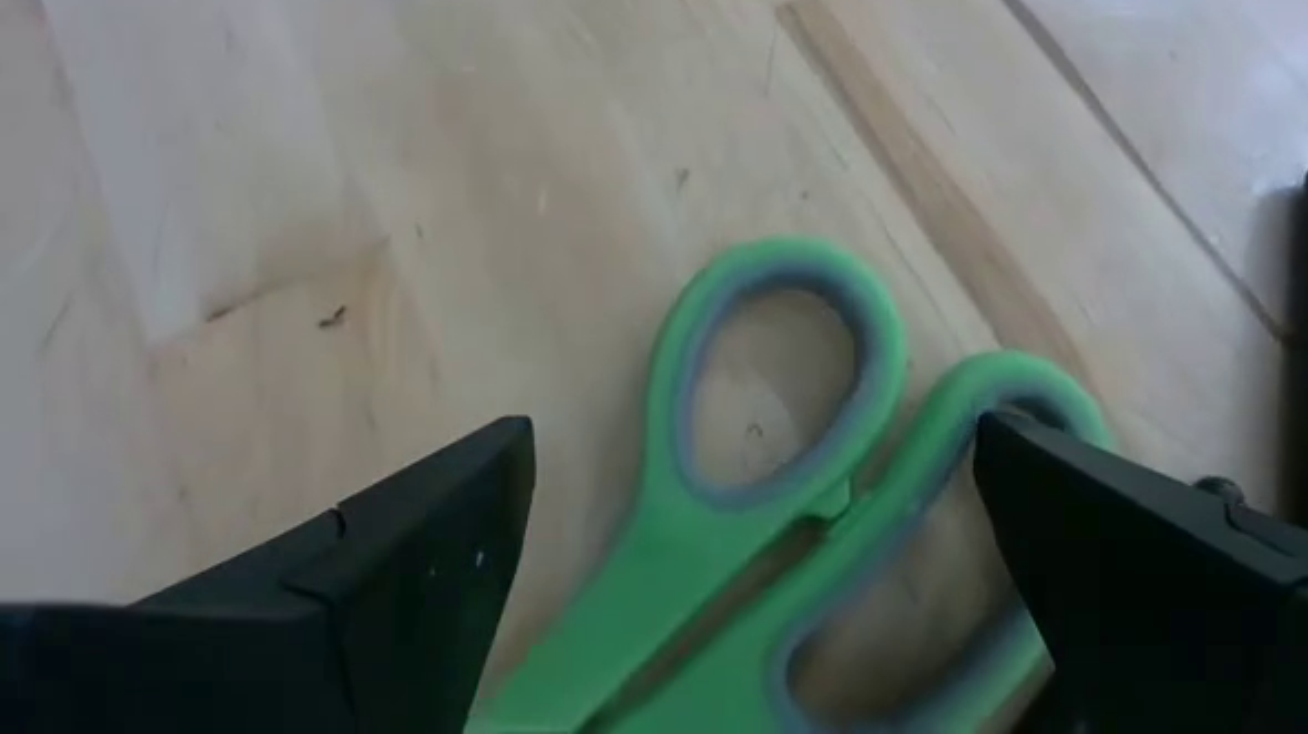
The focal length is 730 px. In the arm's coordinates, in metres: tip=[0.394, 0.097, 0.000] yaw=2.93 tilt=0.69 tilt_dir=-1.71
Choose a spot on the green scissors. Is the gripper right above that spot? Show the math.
Green scissors: at (655, 546)
Where the gripper would land: (776, 457)
Offset right in the image ≈ -0.018 m
Offset up in the image ≈ -0.013 m
Image right, in the arm's axes = (cos(yaw), sin(yaw)) = (cos(2.93), sin(2.93)) = (-0.978, 0.210)
Image up, in the arm's axes = (-sin(yaw), cos(yaw)) = (-0.210, -0.978)
Move = offset right × image right + offset up × image up = -0.018 × (-0.978, 0.210) + (-0.013) × (-0.210, -0.978) = (0.020, 0.009) m
Target = tip + move = (0.394, 0.097) + (0.020, 0.009) = (0.414, 0.106) m
Length of the move = √(0.020² + 0.009²) = 0.022 m
Lined up (within 0.02 m)? 0.022 ≥ 0.02, so no
